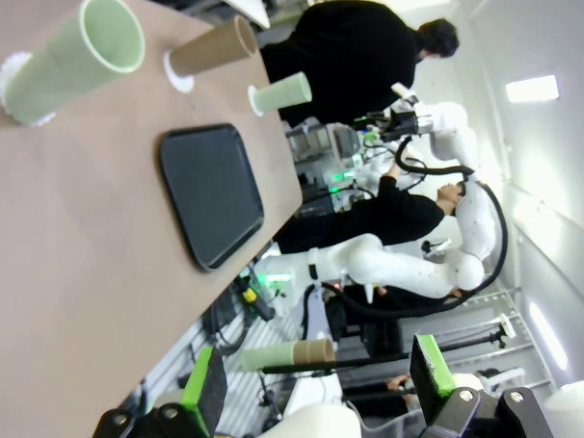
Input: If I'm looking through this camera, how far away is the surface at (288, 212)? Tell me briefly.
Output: Estimated at 43.4 inches.
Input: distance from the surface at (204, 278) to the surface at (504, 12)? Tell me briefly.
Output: 144.2 inches
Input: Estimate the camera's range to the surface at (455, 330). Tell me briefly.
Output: 142.4 inches from the camera.
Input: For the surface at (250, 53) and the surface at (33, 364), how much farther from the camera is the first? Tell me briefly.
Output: The surface at (250, 53) sits 13.1 inches further back.
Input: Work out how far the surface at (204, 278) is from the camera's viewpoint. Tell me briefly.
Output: 23.9 inches, roughly.
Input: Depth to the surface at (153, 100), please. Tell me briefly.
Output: Roughly 21.9 inches from the viewpoint.
